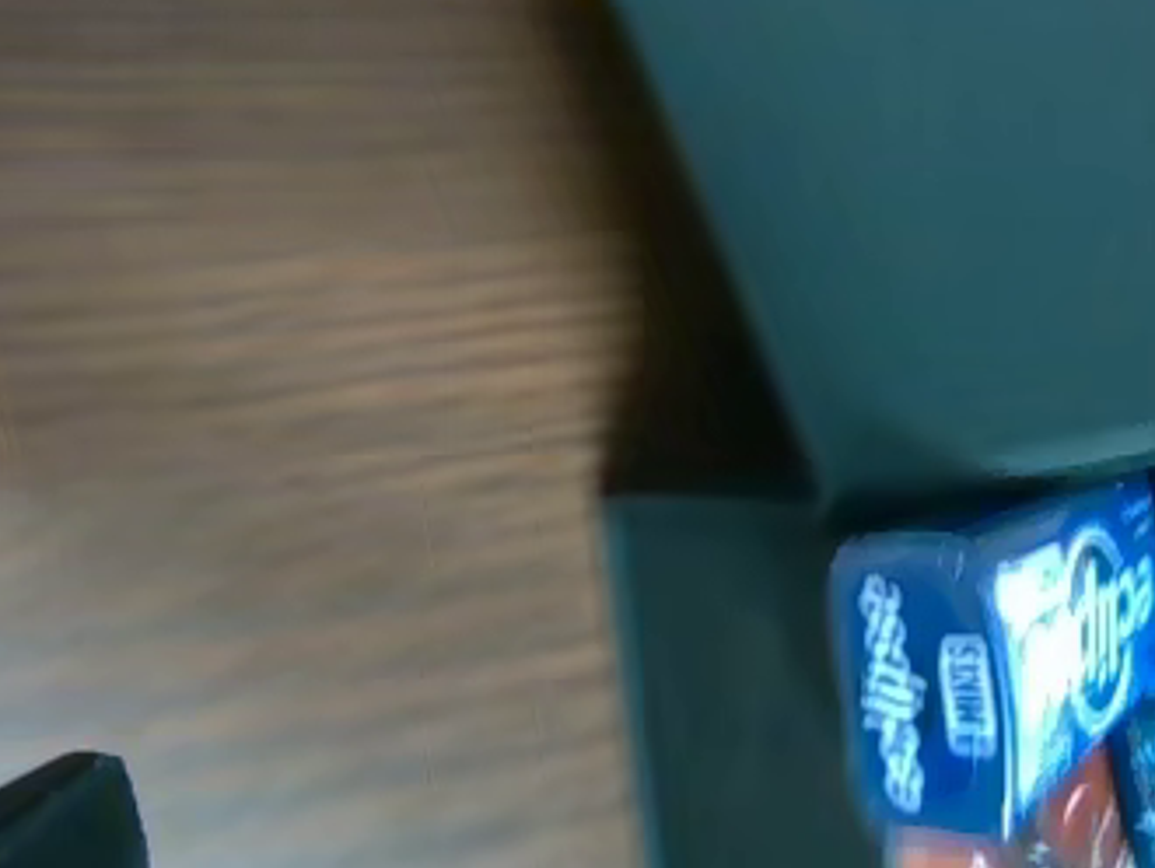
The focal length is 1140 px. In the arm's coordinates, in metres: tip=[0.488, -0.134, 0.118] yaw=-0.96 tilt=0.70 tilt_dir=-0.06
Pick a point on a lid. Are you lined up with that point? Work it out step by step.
Lid: pixel (1100, 236)
Where the gripper would land if lowered vertically: (321, 640)
Gap right in the picture ~ 0.124 m
Gap up in the picture ~ 0.076 m
Picture right, in the arm's axes = (cos(yaw), sin(yaw)) = (cos(-0.96), sin(-0.96)) = (0.574, -0.819)
Picture up, in the arm's axes = (-sin(yaw), cos(yaw)) = (0.819, 0.574)
Move = gap right * picture right + gap up * picture up = 0.124 * (0.574, -0.819) + 0.076 * (0.819, 0.574) = (0.133, -0.058) m
New position = tip + move = (0.488, -0.134) + (0.133, -0.058) = (0.621, -0.192) m
Distance to move = sqrt(0.133**2 + (-0.058)**2) = 0.145 m
Lined up (within 0.02 m)? 0.145 >= 0.02, so no
